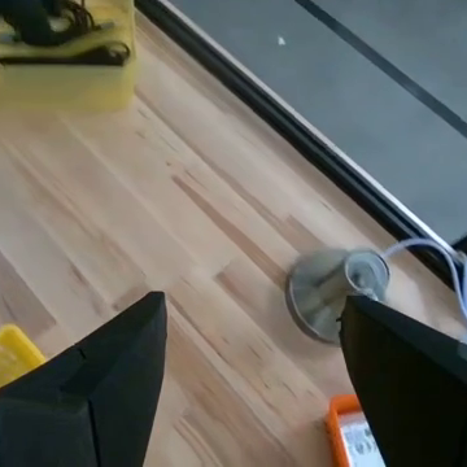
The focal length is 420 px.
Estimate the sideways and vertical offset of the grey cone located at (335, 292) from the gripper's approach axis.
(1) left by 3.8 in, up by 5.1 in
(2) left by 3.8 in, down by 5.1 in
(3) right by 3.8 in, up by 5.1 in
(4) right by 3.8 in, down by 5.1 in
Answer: (4) right by 3.8 in, down by 5.1 in
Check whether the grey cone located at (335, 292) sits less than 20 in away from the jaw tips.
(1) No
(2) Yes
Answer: (2) Yes
